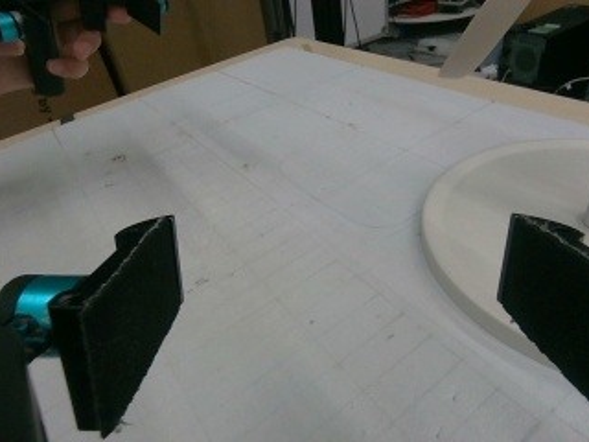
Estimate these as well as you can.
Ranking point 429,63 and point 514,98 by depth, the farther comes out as point 429,63.
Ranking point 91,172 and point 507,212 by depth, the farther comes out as point 91,172.
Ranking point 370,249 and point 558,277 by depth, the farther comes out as point 370,249.
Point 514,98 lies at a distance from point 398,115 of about 12 centimetres.
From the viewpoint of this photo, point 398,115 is 41 centimetres away.
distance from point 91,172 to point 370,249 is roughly 32 centimetres
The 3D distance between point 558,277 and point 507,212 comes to 20 centimetres.
